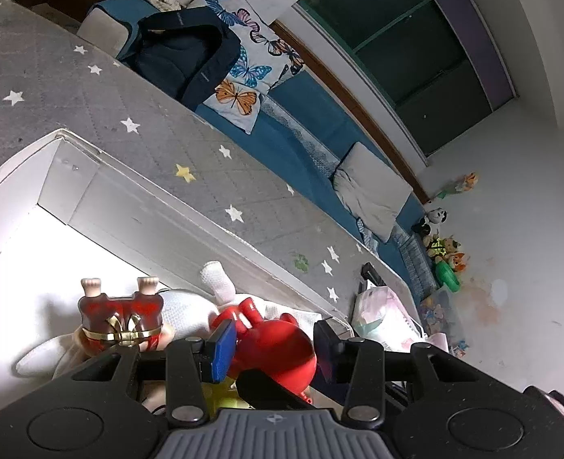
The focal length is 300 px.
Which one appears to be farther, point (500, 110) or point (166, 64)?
point (500, 110)

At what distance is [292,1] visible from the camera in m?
1.386

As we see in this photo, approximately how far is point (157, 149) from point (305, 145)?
62.77 inches

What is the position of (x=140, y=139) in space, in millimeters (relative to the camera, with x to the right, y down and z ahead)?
(-151, -100, 290)

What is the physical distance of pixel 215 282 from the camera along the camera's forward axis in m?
0.167

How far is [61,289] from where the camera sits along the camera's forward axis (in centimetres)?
14.9

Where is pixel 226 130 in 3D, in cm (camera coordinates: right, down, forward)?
(-23.4, -42.9, 123.4)

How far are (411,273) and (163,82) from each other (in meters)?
2.013

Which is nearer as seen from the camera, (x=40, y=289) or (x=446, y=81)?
(x=40, y=289)

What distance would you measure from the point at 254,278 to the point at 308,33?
7.146 ft

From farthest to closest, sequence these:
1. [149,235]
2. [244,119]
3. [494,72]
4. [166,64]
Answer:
[494,72] > [244,119] > [166,64] > [149,235]

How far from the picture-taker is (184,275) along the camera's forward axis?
209 millimetres

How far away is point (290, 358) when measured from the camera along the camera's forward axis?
0.489 ft

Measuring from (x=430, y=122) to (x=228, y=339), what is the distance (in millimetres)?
3109

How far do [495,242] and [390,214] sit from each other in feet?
3.044

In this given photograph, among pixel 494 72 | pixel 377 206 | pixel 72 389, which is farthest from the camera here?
pixel 494 72

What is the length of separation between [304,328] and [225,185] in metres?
0.208

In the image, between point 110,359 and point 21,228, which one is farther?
point 21,228

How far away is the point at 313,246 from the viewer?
1.487 feet

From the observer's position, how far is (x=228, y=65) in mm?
998

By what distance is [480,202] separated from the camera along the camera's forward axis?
2178 mm

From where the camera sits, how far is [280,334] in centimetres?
15.8

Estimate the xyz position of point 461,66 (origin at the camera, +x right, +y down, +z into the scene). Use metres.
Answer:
(1.678, -1.569, 2.158)
